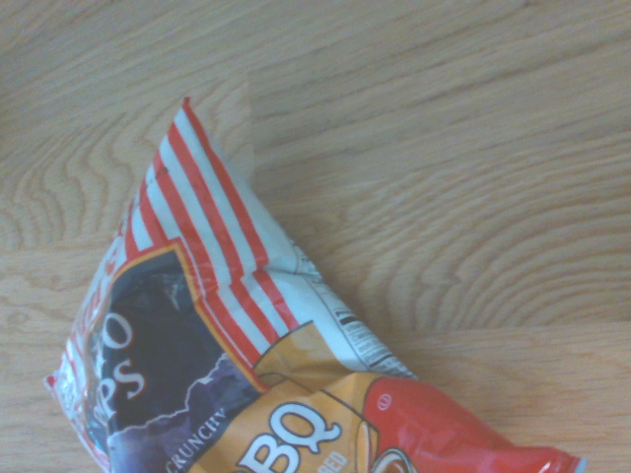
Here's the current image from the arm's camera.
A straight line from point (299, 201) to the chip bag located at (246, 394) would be 7.5cm long.
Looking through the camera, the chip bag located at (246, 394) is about 16.1cm away.
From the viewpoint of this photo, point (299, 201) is 21.1cm away.
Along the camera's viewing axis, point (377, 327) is 19.3cm out.
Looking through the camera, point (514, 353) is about 17.1cm away.
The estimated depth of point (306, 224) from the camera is 20.9cm.
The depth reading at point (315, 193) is 20.8cm.
